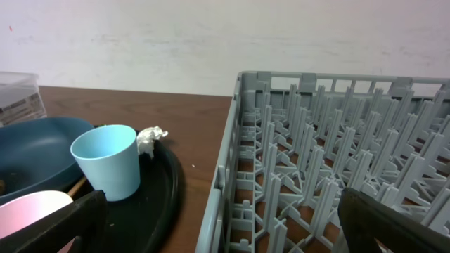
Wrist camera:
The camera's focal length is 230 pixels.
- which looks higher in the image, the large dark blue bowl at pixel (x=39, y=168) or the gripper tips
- In the image, the large dark blue bowl at pixel (x=39, y=168) appears higher than the gripper tips.
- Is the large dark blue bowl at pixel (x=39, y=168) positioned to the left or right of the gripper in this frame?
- It's left for the large dark blue bowl at pixel (x=39, y=168).
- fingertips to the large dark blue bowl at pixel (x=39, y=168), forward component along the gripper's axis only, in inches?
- The large dark blue bowl at pixel (x=39, y=168) is 9.0 inches ahead.
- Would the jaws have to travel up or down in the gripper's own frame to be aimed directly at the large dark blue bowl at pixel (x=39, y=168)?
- To aim directly at the large dark blue bowl at pixel (x=39, y=168), the end effector must shift, in its own frame, down.
